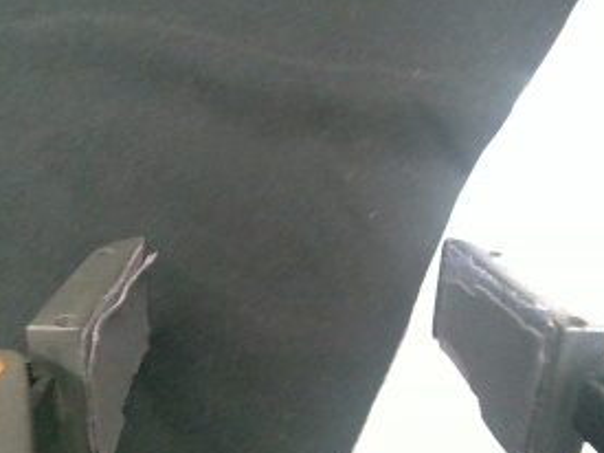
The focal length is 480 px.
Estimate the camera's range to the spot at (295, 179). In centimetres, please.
13.1

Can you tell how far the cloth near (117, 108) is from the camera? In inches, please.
5.3

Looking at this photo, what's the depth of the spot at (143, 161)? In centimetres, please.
12.9

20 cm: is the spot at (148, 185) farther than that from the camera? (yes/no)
No.

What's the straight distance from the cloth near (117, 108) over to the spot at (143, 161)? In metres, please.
0.020

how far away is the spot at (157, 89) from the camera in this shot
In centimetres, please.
13.9

